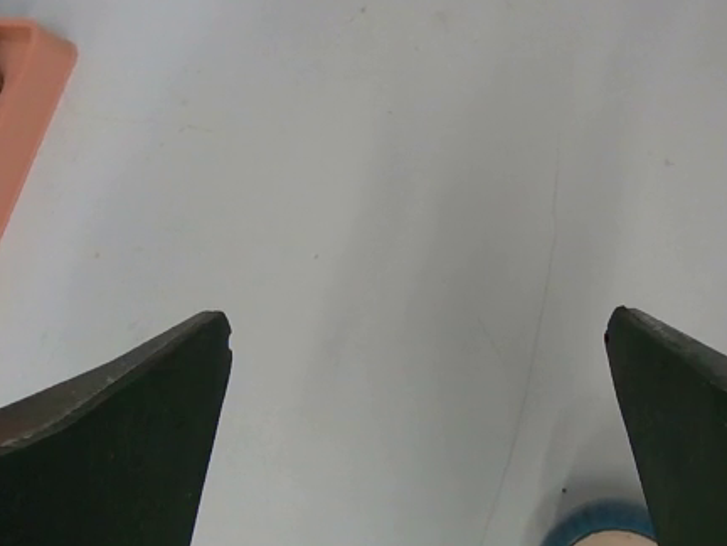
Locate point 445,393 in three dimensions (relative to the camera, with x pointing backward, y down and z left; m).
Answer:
(-0.395, 0.072, -0.049)

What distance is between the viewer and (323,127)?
0.474m

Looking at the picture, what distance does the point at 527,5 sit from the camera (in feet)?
1.451

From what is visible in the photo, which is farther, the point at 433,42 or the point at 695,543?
the point at 433,42

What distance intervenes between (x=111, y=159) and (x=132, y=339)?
0.493 feet

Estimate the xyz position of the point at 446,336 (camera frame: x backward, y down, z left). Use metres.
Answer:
(-0.404, 0.038, -0.052)

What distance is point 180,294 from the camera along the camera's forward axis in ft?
1.573

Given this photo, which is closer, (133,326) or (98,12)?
(133,326)

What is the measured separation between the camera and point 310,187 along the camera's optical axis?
465mm

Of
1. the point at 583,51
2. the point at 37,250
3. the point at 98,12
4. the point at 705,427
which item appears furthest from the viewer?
the point at 98,12

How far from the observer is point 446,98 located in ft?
1.460

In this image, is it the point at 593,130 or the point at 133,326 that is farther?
the point at 133,326

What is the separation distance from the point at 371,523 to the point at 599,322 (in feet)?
0.585

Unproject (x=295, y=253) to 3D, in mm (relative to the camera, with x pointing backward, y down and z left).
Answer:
(-455, -14, 46)

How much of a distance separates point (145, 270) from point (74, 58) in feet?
0.720

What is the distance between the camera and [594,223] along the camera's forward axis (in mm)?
389

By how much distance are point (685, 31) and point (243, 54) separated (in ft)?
1.058

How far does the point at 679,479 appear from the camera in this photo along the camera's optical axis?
106 millimetres

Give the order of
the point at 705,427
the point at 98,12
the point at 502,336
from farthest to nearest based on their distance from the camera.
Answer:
the point at 98,12, the point at 502,336, the point at 705,427

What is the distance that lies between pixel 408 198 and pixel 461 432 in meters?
0.154

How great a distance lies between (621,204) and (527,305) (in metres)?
0.084

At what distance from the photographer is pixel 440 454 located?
0.388 metres

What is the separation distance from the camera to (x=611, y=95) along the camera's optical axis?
40.5 centimetres
